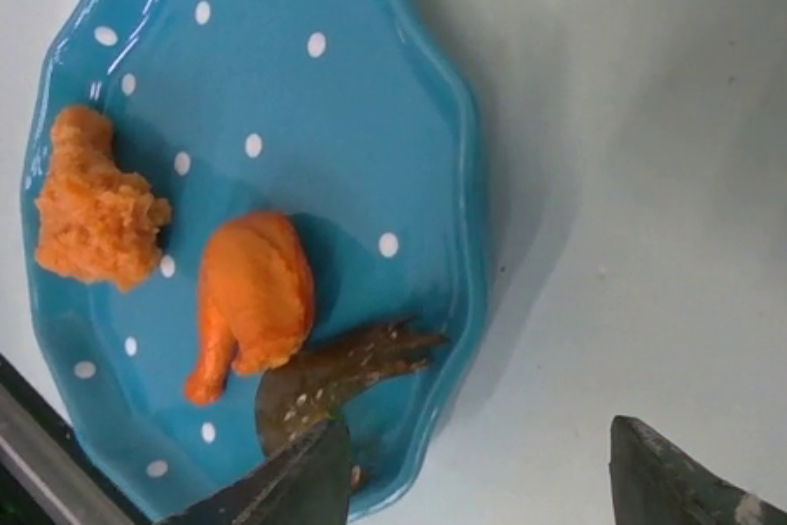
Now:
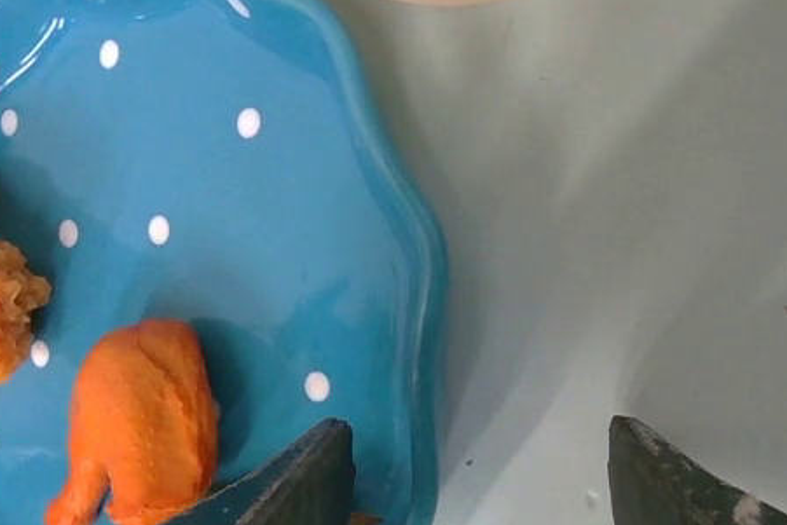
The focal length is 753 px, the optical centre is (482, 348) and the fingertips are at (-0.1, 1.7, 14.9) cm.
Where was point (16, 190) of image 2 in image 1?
[136, 139]
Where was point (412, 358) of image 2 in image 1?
[460, 209]
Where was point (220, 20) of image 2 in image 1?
out of view
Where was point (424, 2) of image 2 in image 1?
out of view
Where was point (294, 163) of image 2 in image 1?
[355, 70]
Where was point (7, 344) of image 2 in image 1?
[144, 248]
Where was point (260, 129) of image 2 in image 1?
[326, 48]
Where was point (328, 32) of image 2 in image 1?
out of view
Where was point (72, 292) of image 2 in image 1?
[188, 208]
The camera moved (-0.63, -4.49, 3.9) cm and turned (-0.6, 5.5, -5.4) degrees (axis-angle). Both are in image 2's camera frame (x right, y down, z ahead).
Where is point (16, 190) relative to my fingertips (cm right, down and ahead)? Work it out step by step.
Same point in image 1: (136, 139)
Lens distortion: small
With the camera's turn undone = (136, 139) rotated by (0.6, -5.5, 5.4) degrees = (66, 83)
Shift in y = 83 - 190 = -107 px
Pixels from centre = 83 - 348 = -265 px
Depth = (focal length * move down - pixels from centre * move ahead) / shift = (753 * (-4.49) - (-265) * 3.9) / (-107) = (-3380.97 - (-1033.5)) / (-107) = -2347.47 / (-107) = 21.9 cm
Right of the camera: about -13.7 cm
Down from the camera: about -4.7 cm
From the fingertips = (right, down, depth) - fingertips = (-13.7, -4.7, 21.9) - (-0.1, 1.7, 14.9) = (-13.6, -6.4, 7.0) cm
Is that point where the fingertips would close? no
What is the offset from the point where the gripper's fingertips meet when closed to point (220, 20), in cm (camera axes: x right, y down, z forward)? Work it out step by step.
Same point in image 1: out of view, so can't triangulate
Depth: about 17.7 cm
Right of the camera = (x - centre x) * depth / focal length = (220 - 482) * 17.7 / 753 = -6.2 cm
Down from the camera = (y - centre y) * depth / focal length = (20 - 348) * 17.7 / 753 = -7.7 cm
From the fingertips = (right, down, depth) - fingertips = (-6.2, -7.7, 17.7) - (-0.1, 1.7, 14.9) = (-6.1, -9.4, 2.8) cm
Is that point where the fingertips would close? no
